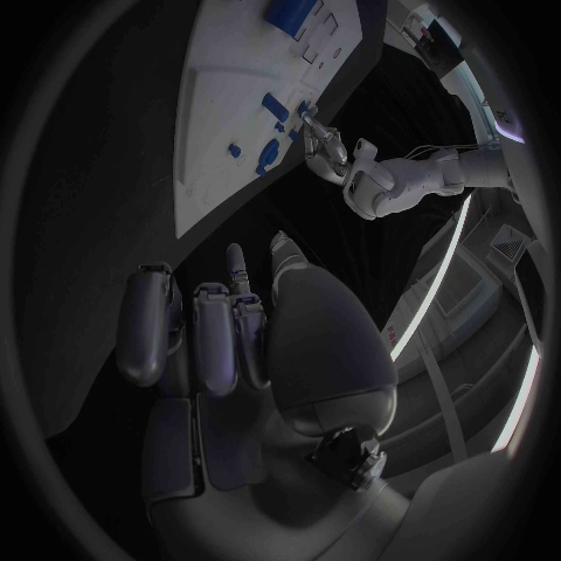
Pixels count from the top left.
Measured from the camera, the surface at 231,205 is 0.387m away.
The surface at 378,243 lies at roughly 0.917m from the camera.
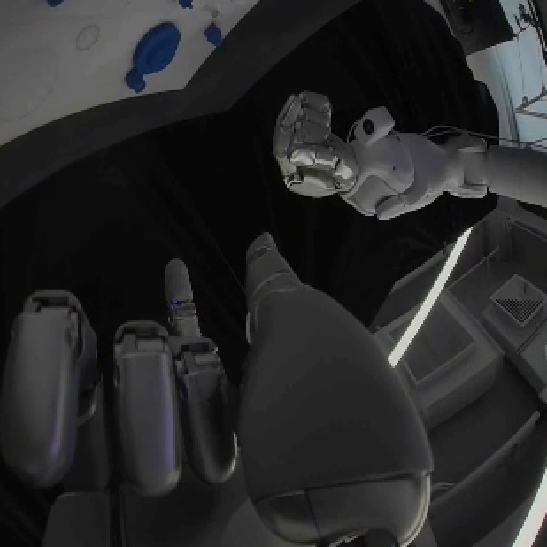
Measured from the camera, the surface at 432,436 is 1.871m away.
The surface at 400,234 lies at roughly 1.238m from the camera.
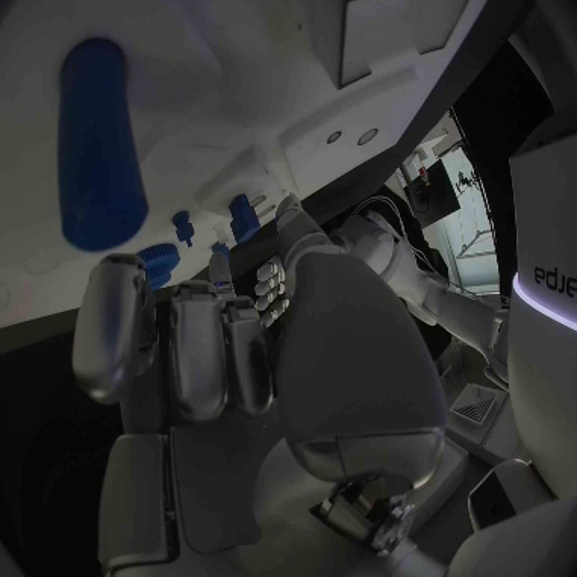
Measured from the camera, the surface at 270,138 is 0.118m away.
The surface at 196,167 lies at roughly 0.103m from the camera.
